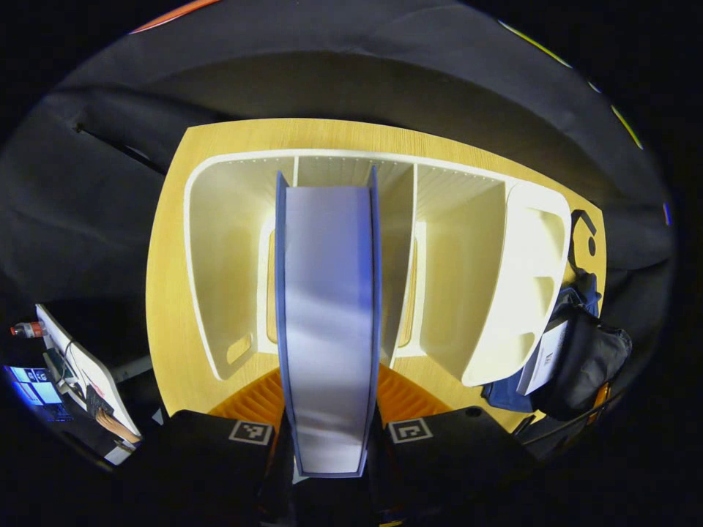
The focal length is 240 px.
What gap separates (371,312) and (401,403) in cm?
5.2

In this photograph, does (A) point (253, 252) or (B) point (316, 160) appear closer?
(B) point (316, 160)

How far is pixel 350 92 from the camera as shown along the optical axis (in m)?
0.24

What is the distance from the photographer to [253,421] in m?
0.06

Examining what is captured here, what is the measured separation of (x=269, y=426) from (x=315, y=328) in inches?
1.94

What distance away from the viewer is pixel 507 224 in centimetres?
15.0

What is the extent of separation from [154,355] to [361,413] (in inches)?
16.21

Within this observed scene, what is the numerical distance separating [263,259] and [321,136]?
236 mm

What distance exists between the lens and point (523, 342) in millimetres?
184

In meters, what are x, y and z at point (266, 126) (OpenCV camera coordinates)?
(-0.136, -0.263, 0.307)

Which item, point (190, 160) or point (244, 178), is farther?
point (190, 160)

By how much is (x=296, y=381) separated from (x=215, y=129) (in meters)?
0.46

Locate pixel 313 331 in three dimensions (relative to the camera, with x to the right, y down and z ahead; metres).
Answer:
(-0.015, 0.031, 0.089)

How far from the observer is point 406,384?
0.339 feet

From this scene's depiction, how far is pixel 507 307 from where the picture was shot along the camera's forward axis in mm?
169

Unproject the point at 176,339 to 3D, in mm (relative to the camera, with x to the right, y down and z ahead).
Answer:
(-281, 142, 278)

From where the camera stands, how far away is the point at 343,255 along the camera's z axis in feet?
0.30

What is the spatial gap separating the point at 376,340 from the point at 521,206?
17.2 cm

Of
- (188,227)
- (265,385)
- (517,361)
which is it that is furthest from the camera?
(517,361)

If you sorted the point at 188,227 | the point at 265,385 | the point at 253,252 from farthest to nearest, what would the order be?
the point at 253,252, the point at 188,227, the point at 265,385

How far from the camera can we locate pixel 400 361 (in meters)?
0.31

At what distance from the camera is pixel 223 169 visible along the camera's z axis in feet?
0.46

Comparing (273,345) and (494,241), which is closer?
(494,241)
